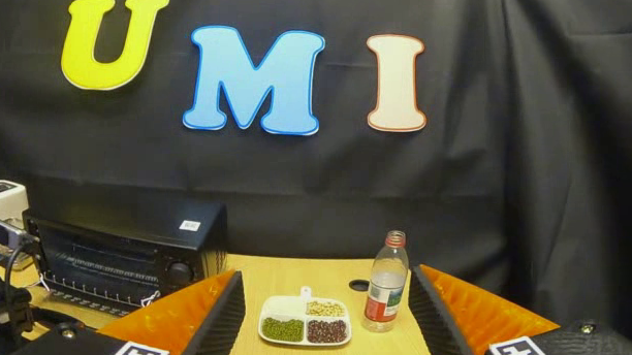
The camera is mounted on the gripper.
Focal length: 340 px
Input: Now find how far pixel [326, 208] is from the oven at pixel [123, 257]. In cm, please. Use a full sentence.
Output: Taking depth into account, the oven at pixel [123, 257] and pixel [326, 208] are 50 cm apart.
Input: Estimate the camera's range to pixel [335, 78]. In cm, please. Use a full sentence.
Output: The depth at pixel [335, 78] is 80 cm.
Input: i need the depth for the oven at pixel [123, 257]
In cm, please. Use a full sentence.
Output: Relative to the camera, the oven at pixel [123, 257] sits at a depth of 56 cm.
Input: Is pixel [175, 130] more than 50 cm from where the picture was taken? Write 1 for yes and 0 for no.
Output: 1
